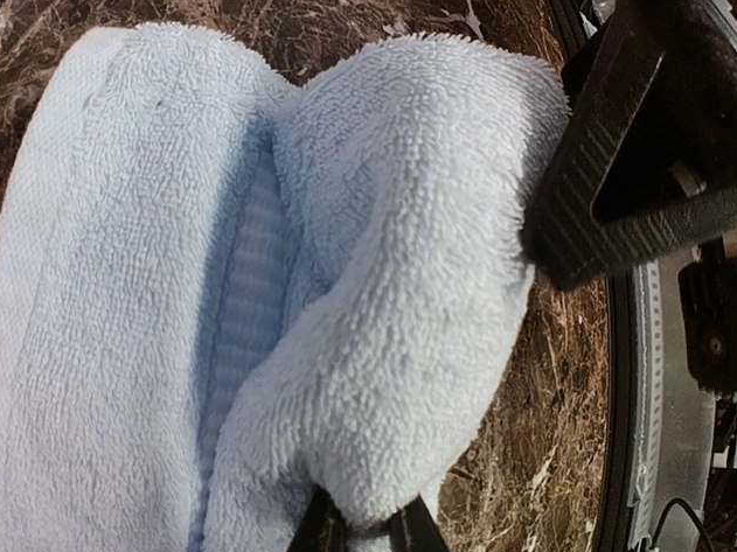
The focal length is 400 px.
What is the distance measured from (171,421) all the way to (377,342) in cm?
5.3

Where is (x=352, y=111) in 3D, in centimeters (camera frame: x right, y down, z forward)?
(-0.3, -3.4, 7.8)

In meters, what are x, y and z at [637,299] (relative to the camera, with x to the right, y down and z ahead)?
(0.211, 0.018, 0.266)

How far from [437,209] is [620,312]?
249mm

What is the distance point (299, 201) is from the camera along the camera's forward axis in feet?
0.301

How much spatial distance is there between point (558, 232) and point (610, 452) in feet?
0.781

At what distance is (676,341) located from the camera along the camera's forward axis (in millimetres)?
327

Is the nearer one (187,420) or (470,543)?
(187,420)

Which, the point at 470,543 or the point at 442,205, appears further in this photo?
the point at 470,543

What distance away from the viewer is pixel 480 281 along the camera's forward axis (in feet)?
0.230

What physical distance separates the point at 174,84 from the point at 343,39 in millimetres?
90

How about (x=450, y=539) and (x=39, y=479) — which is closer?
(x=39, y=479)

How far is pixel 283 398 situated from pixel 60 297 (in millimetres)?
55

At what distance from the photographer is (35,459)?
61mm

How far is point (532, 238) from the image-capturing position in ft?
0.234

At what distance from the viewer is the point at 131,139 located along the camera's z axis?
77 millimetres

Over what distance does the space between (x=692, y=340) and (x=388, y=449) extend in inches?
5.79

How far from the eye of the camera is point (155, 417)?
7.8cm

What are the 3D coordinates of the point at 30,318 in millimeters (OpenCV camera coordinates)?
(-74, 9, 66)

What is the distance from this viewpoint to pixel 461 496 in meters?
0.146

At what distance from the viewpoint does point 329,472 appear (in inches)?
2.65
